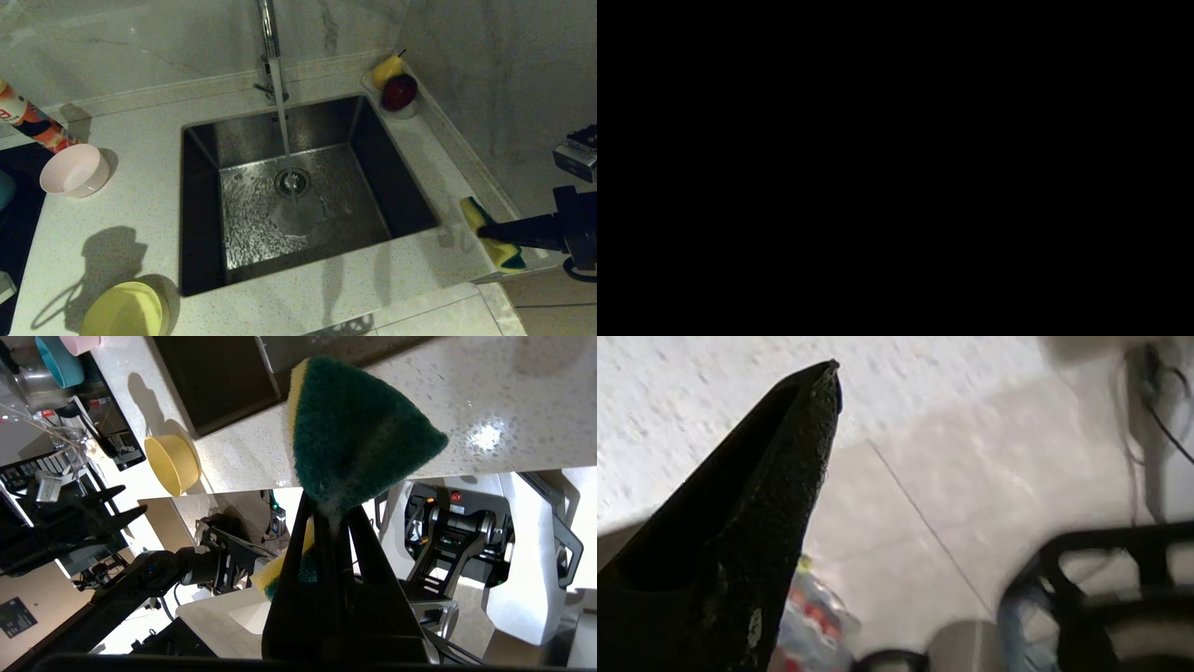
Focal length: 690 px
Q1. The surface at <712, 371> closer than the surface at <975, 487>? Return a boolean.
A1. True

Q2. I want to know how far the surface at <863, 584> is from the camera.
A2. About 161 cm

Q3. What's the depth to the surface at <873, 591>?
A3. About 161 cm

